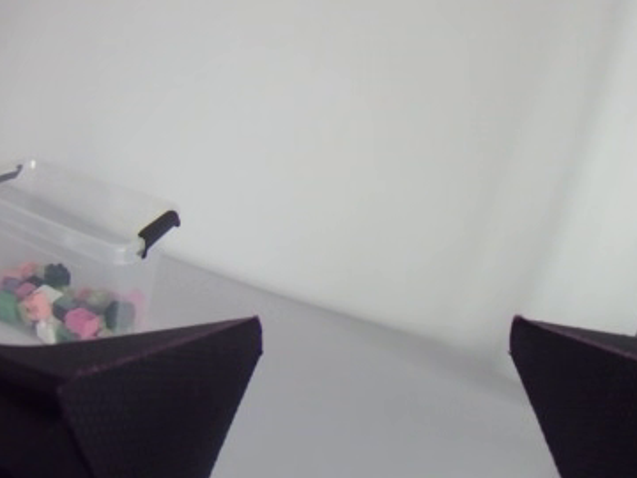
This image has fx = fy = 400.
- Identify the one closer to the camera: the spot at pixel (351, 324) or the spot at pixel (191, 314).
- the spot at pixel (191, 314)
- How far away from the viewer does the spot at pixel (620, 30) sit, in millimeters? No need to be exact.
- approx. 566 mm
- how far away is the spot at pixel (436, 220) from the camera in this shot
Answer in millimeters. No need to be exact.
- approx. 718 mm
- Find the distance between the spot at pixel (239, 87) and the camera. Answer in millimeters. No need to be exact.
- approx. 690 mm
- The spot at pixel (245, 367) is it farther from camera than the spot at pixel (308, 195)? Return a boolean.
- false
